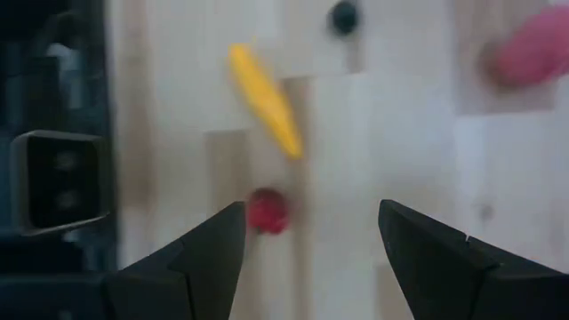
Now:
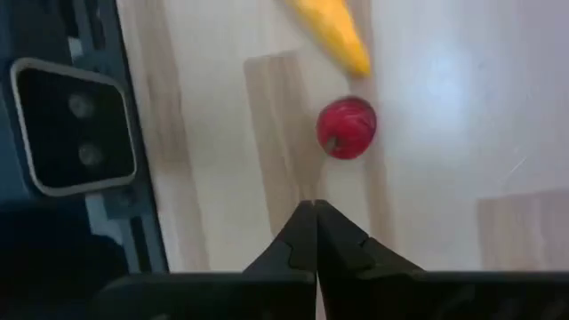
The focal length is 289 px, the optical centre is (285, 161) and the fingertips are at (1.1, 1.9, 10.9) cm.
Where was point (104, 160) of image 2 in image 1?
[81, 203]
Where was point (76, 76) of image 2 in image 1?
[67, 138]
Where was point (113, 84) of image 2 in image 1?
[94, 139]
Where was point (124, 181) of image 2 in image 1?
[94, 219]
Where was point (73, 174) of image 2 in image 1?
[57, 216]
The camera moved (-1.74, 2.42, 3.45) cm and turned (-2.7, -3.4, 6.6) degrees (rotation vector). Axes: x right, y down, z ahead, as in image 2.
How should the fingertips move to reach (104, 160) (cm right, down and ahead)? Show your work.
Same point in image 1: (81, 203)
Lens distortion: small
Corrected for the turn = (81, 203) rotated by (2.7, 3.4, -6.6) degrees = (112, 209)
Shift in y = 209 - 160 = 49 px
Pixels from centre = 209 - 161 = 48 px
Depth = (focal length * move down - pixels from centre * move ahead) / shift = (289 * 2.42 - 48 * 3.45) / 49 = (699.38 - 165.6) / 49 = 533.78 / 49 = 10.9 cm
Right of the camera = (x - centre x) * depth / focal length = (104 - 285) * 10.9 / 289 = -6.8 cm
Down from the camera = (y - centre y) * depth / focal length = (160 - 161) * 10.9 / 289 = 0.0 cm
From the fingertips = (right, down, depth) - fingertips = (-6.8, 0.0, 10.9) - (1.1, 1.9, 10.9) = (-7.9, -1.9, 0.0) cm
Would the fingertips close on that exact spot? no
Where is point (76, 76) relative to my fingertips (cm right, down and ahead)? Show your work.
Same point in image 1: (67, 138)
Lens distortion: small
Corrected for the turn = (67, 138) rotated by (2.7, 3.4, -6.6) degrees = (90, 149)
Shift in y = 149 - 76 = 73 px
Pixels from centre = 149 - 161 = -12 px
Depth = (focal length * move down - pixels from centre * move ahead) / shift = (289 * 2.42 - (-12) * 3.45) / 73 = (699.38 - (-41.4)) / 73 = 740.78 / 73 = 10.1 cm
Right of the camera = (x - centre x) * depth / focal length = (76 - 285) * 10.1 / 289 = -7.3 cm
Down from the camera = (y - centre y) * depth / focal length = (76 - 161) * 10.1 / 289 = -3.0 cm
From the fingertips = (right, down, depth) - fingertips = (-7.3, -3.0, 10.1) - (1.1, 1.9, 10.9) = (-8.4, -4.9, -0.8) cm
Would the fingertips close on that exact spot? no
